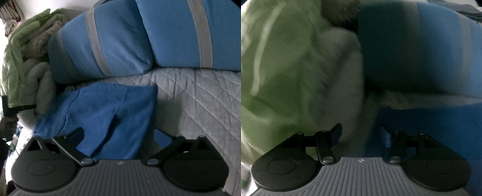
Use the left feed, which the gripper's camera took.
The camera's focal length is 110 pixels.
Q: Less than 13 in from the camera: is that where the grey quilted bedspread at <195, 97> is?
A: yep
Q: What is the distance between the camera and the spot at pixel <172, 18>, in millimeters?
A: roughly 220 mm
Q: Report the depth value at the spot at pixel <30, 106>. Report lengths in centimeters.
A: roughly 43.8 cm
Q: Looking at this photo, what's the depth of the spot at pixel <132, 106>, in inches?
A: roughly 10.1 in
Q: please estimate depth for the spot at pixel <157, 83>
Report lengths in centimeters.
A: roughly 33.1 cm
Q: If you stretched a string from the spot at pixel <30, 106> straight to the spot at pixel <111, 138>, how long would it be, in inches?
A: roughly 19.4 in
